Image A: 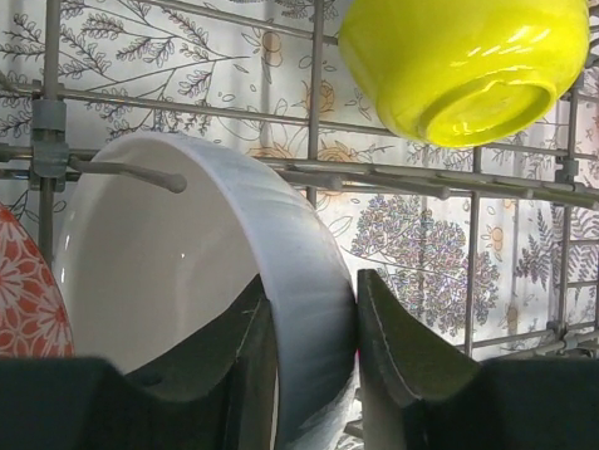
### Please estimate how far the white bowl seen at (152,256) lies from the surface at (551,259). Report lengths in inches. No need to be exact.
12 inches

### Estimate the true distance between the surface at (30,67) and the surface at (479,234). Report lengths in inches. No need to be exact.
11 inches

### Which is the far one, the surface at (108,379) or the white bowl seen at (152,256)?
the white bowl seen at (152,256)

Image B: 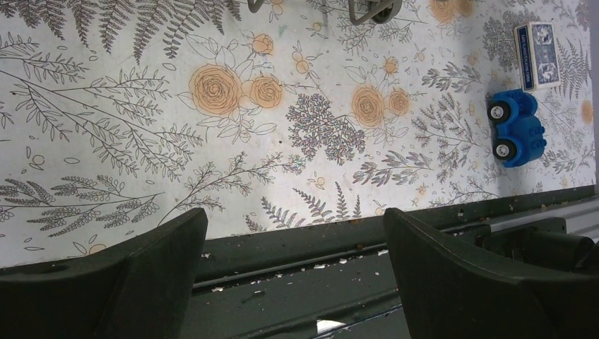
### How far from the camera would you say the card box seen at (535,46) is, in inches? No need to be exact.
16 inches

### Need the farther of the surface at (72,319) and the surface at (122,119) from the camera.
the surface at (122,119)

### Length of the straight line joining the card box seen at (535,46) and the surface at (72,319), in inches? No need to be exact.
21 inches

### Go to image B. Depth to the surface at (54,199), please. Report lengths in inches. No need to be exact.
7 inches

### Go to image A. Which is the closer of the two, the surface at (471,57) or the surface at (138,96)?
the surface at (471,57)

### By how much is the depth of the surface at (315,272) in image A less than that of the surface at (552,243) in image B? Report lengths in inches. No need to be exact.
9 inches

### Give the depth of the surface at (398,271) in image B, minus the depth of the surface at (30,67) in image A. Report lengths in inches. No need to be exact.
-3 inches

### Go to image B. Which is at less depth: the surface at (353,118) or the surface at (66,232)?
the surface at (66,232)

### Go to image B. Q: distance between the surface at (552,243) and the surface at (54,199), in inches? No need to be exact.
20 inches

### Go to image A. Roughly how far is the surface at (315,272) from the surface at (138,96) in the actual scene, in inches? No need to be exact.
6 inches

